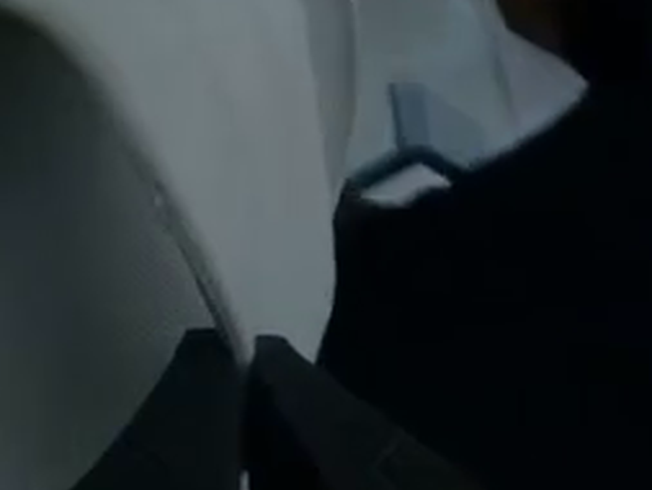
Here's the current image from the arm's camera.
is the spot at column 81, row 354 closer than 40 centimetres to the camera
yes
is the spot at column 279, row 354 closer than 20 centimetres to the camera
yes
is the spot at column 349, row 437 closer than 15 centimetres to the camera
yes
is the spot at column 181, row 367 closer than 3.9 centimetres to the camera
no
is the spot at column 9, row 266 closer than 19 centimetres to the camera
yes
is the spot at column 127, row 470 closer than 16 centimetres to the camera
yes
